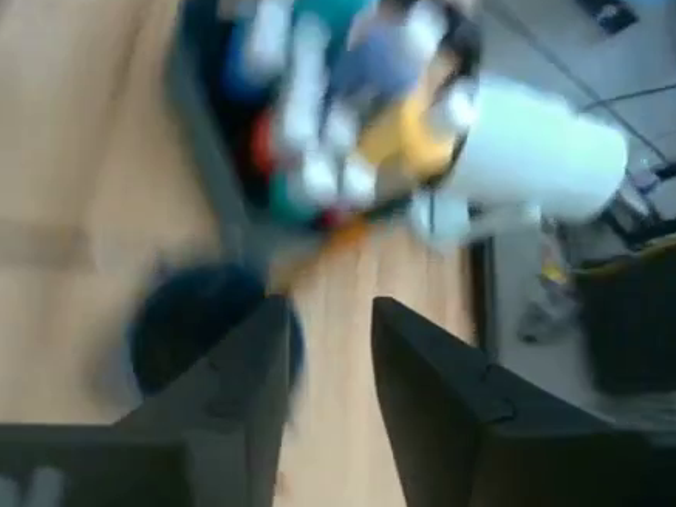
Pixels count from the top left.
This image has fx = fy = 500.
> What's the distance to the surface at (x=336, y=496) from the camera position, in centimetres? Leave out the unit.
36.7
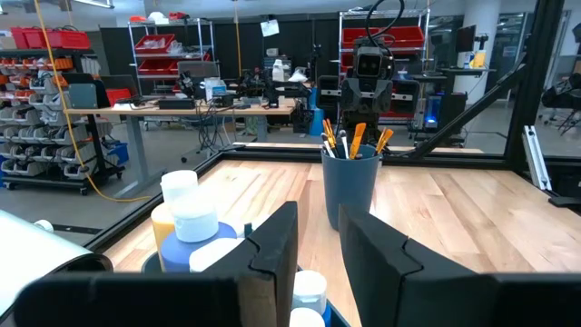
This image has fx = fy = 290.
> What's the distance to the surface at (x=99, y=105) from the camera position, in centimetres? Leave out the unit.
245.2
